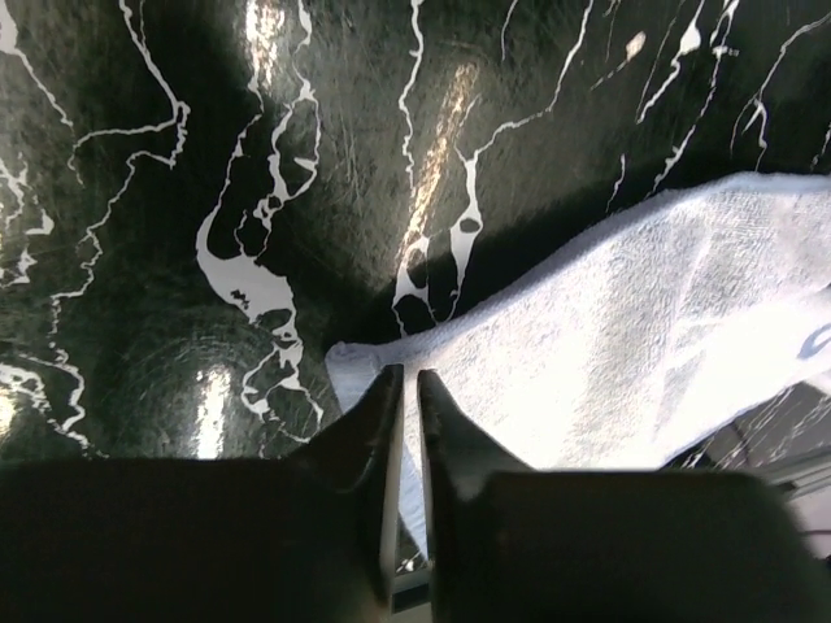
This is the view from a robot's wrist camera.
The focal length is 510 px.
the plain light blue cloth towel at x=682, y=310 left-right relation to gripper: right
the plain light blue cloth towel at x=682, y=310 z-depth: 201 mm
